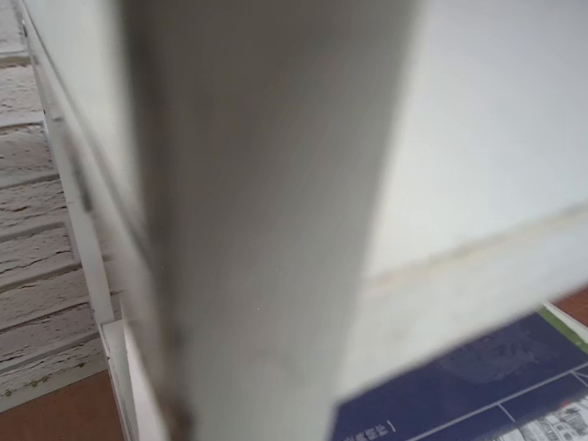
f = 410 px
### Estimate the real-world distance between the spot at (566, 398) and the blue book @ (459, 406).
around 55 mm

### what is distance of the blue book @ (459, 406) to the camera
around 206 mm

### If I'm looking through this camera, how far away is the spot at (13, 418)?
around 360 mm

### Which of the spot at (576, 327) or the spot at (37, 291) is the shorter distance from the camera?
the spot at (576, 327)

